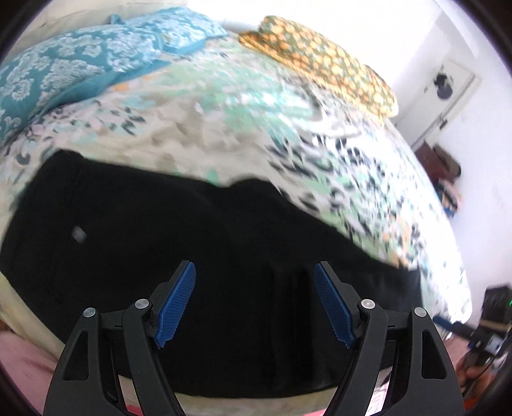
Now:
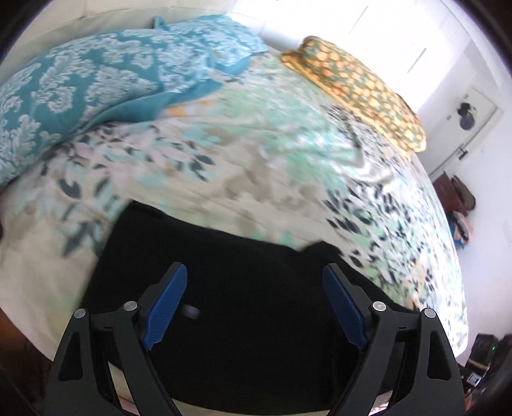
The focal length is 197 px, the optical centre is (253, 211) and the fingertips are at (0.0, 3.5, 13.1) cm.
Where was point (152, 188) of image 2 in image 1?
[84, 145]
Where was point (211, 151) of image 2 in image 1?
[145, 112]
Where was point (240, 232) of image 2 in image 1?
[156, 170]
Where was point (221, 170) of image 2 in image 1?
[150, 125]
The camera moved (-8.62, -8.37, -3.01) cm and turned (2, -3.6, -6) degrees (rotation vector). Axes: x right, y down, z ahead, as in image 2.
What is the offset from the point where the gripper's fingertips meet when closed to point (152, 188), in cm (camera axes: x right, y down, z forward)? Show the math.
In image 1: (84, 145)
Lens distortion: too large to triangulate
Depth by eye ~ 25.2 cm
Right of the camera ~ -14.3 cm
Down from the camera ~ -3.3 cm
From the fingertips = (right, down, depth) - fingertips = (-14.3, -3.3, 25.2) - (0.0, 3.5, 13.1) = (-14.3, -6.8, 12.1) cm
Between the fingers? no
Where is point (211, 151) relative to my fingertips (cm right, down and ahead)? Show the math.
In image 1: (145, 112)
Lens distortion: too large to triangulate
Depth by eye ~ 33.9 cm
Right of the camera ~ -7.6 cm
Down from the camera ~ -10.9 cm
From the fingertips = (right, down, depth) - fingertips = (-7.6, -10.9, 33.9) - (0.0, 3.5, 13.1) = (-7.6, -14.4, 20.8) cm
Between the fingers? no
